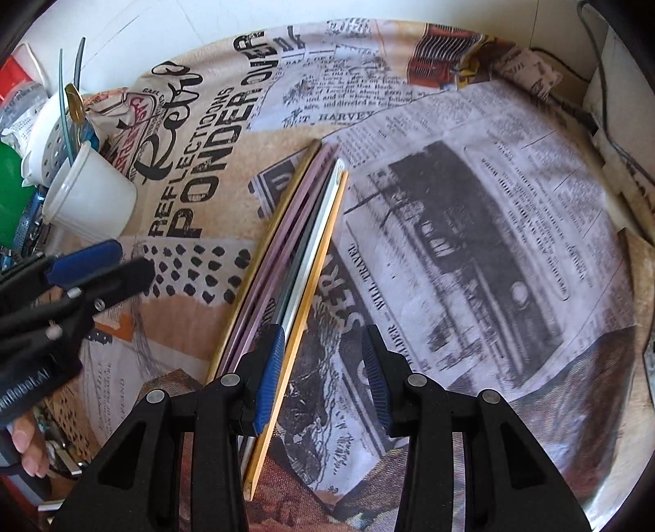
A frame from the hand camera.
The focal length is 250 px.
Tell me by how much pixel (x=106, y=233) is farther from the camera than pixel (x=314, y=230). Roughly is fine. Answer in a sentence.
Pixel (x=106, y=233) is farther from the camera than pixel (x=314, y=230) by 0.04 meters.
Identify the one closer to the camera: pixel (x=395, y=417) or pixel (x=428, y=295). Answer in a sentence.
Of pixel (x=428, y=295) and pixel (x=395, y=417), the one nearer the lens is pixel (x=395, y=417).
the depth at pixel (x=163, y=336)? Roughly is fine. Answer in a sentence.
From where the picture was taken, pixel (x=163, y=336) is about 0.16 meters away.
